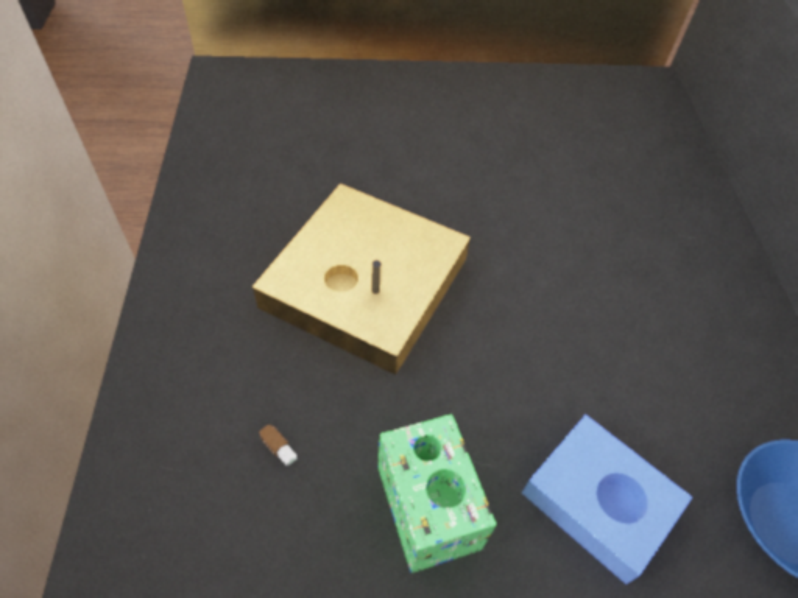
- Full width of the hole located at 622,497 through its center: 46 mm
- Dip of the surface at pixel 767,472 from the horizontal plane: 53 deg
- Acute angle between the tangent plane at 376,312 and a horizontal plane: 0 deg
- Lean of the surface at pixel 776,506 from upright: 90 deg
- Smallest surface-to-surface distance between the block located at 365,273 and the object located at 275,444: 115 mm
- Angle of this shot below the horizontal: 54 deg
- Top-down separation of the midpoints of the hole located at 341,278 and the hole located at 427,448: 228 mm
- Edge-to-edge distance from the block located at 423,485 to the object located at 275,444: 79 mm
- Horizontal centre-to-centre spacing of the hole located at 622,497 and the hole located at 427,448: 181 mm
